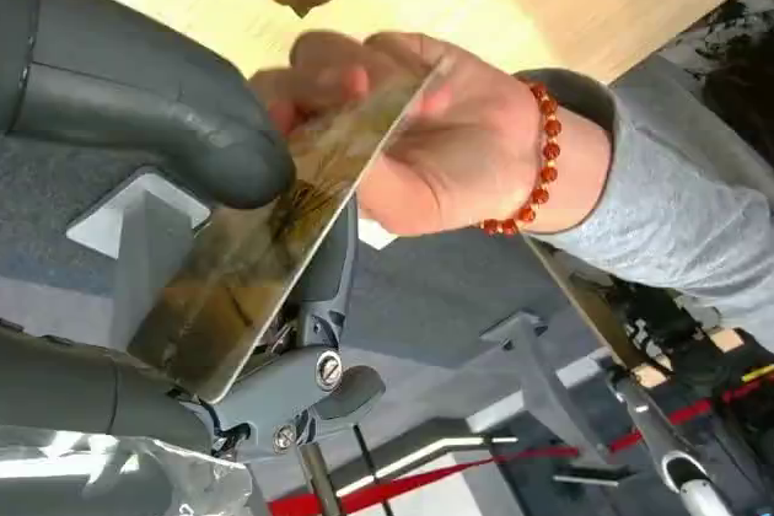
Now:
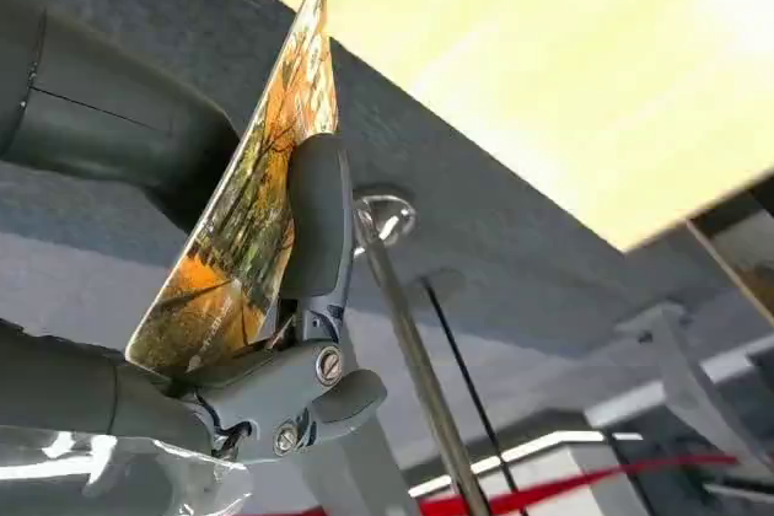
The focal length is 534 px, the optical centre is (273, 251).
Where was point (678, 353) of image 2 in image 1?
[532, 357]
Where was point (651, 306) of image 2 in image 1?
[510, 316]
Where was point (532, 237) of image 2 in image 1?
[397, 253]
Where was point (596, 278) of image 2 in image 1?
[460, 291]
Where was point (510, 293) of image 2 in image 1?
[383, 305]
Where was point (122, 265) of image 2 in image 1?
out of view
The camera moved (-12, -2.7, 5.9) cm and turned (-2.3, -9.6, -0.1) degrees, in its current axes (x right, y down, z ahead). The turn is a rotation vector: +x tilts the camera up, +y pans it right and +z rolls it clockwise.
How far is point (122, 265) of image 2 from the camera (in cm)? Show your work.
In image 1: out of view, so can't triangulate
Depth ≈ 160.0 cm
